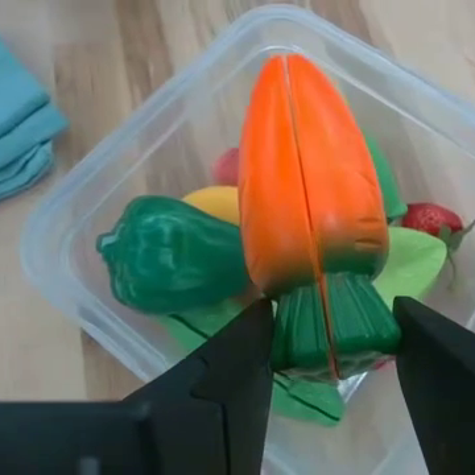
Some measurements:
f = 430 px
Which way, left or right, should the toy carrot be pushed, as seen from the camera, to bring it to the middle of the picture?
left

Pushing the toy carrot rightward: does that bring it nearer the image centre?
no

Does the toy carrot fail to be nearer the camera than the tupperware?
no

